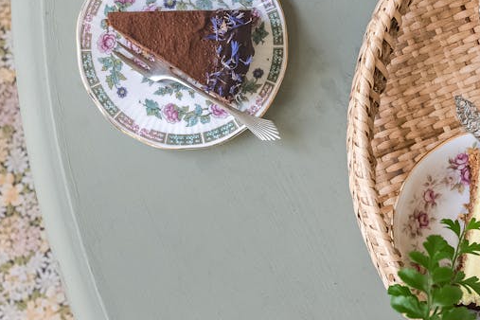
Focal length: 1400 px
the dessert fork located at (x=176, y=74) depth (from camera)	93 centimetres
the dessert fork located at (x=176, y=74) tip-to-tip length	12 centimetres
